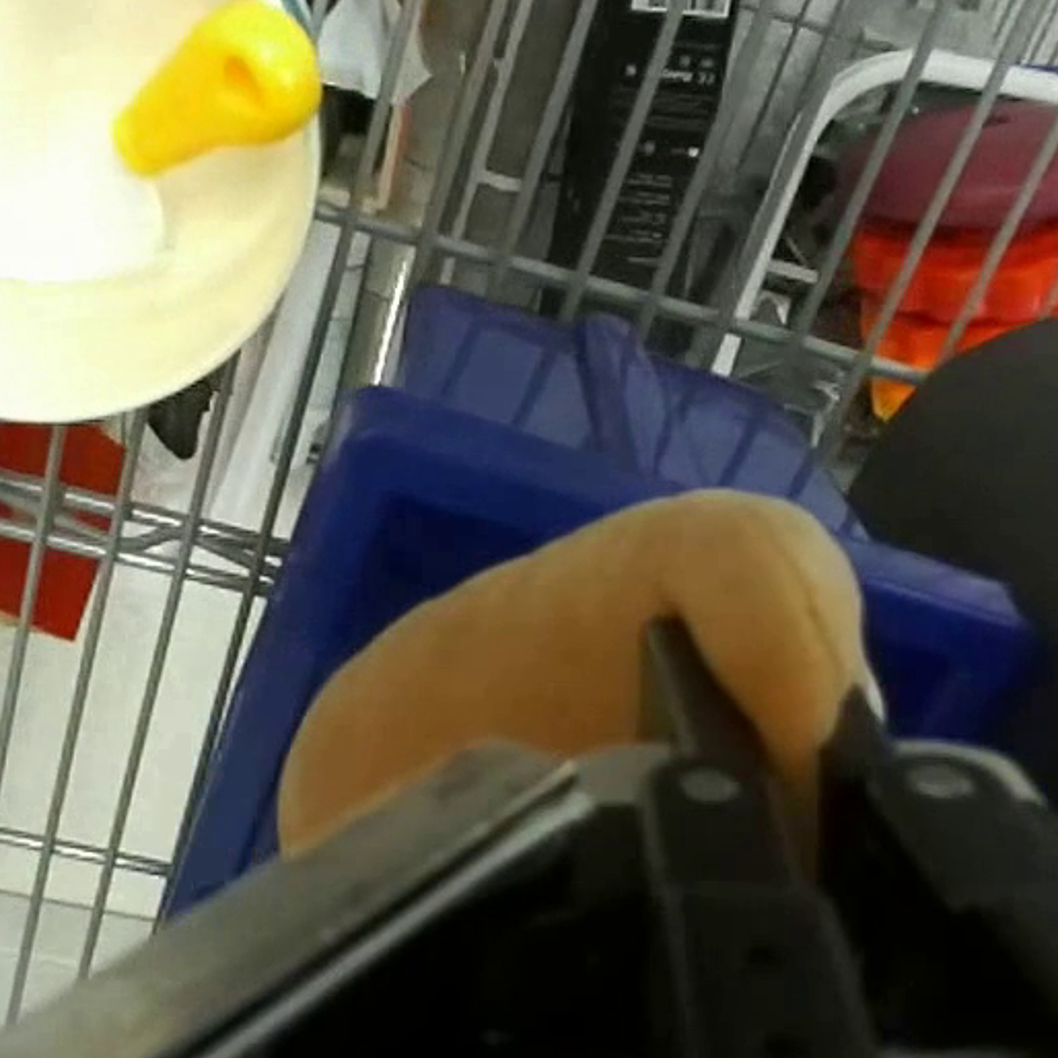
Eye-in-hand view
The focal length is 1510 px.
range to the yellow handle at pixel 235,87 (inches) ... 11
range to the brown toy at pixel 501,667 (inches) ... 7
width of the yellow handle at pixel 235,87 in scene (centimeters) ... 2
